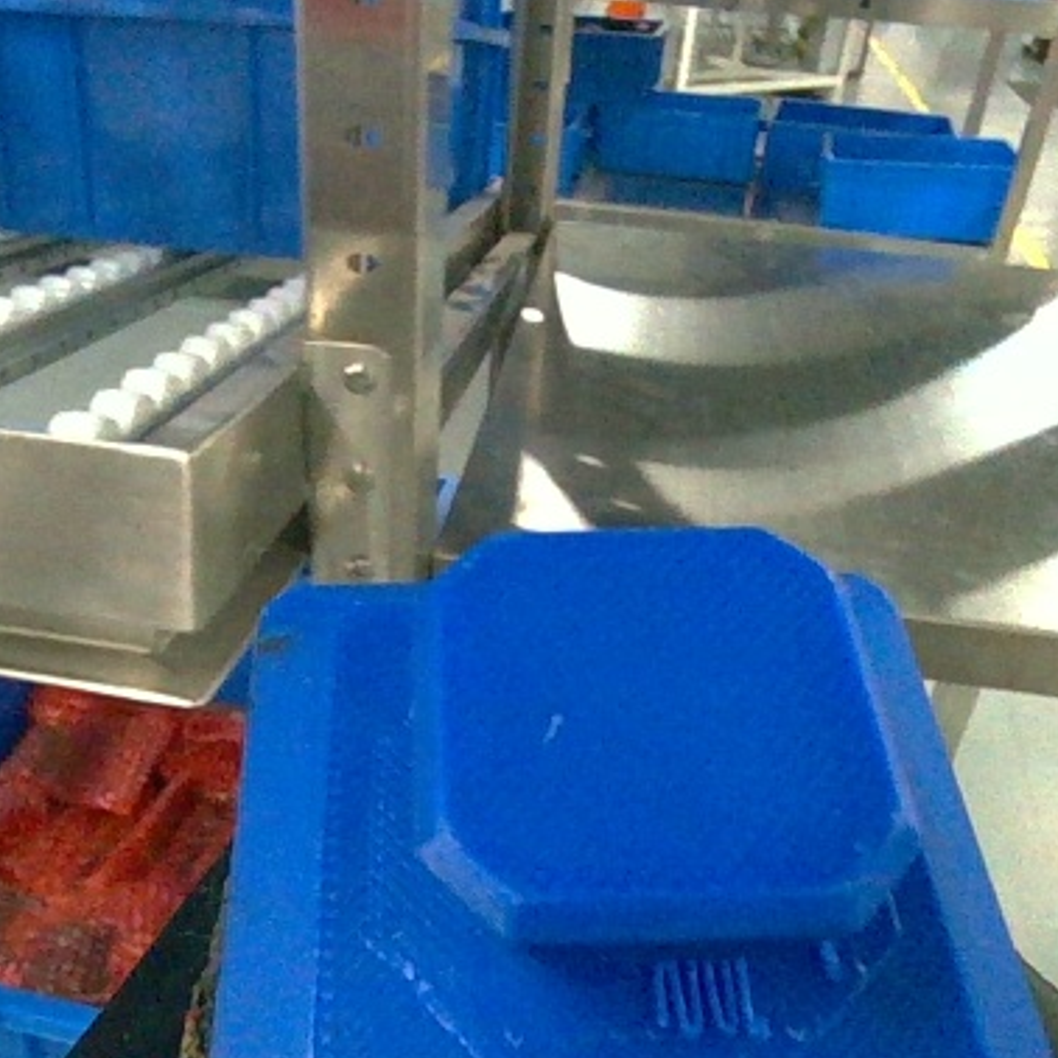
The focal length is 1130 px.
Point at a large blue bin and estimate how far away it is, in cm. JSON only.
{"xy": [622, 955], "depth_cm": 6.1}
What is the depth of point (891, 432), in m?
0.733
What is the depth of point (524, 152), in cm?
103.4
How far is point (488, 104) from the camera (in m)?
1.061
